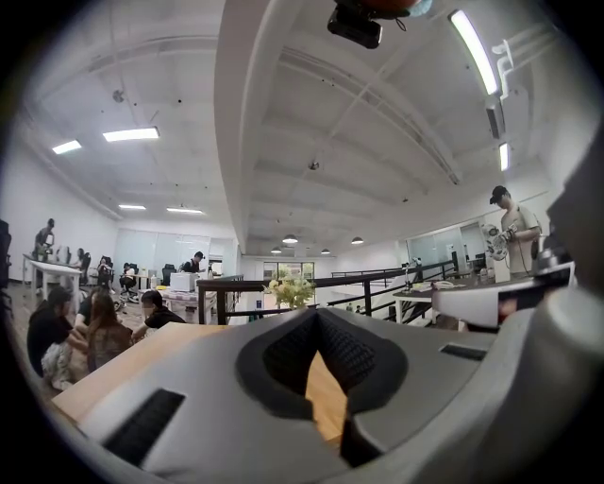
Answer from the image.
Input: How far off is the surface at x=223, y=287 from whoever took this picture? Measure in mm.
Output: About 933 mm.
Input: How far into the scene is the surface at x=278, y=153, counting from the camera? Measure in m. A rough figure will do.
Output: About 2.86 m.
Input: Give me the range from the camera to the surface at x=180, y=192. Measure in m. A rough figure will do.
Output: About 3.77 m.
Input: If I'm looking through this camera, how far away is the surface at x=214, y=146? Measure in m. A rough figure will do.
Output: About 2.46 m.
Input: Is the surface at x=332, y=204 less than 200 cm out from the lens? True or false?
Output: False.
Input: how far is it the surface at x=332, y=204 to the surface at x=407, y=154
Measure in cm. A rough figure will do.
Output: About 297 cm.
